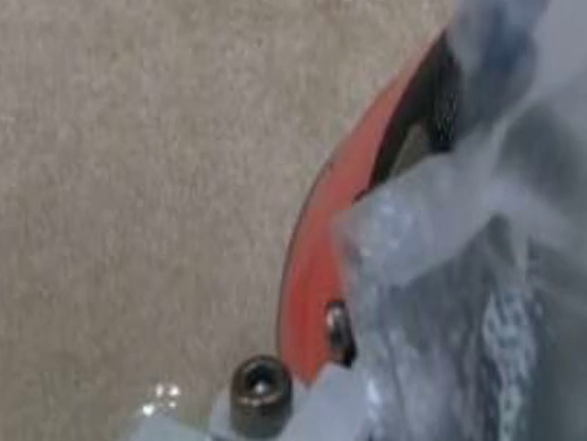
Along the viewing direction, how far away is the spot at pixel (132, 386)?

44.7 centimetres.

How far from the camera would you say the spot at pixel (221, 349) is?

I'd estimate 46.5 centimetres.

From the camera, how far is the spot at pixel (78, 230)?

46.7 centimetres from the camera.

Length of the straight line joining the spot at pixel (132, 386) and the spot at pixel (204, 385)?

About 4.3 centimetres, straight-line.

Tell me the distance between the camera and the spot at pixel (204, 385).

I'd estimate 45.5 centimetres.

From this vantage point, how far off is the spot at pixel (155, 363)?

Roughly 45.4 centimetres.

